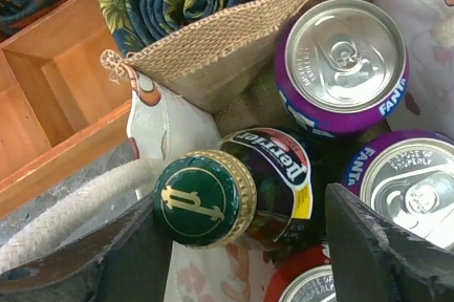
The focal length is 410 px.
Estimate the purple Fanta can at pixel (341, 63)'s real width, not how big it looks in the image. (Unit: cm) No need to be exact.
Somewhere near 6cm.
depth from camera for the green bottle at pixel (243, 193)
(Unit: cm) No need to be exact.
The green bottle at pixel (243, 193) sits about 12cm away.
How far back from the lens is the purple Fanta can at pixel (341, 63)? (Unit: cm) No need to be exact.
Approximately 19cm.
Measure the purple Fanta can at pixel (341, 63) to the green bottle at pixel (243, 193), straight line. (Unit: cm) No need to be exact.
Roughly 9cm in a straight line.
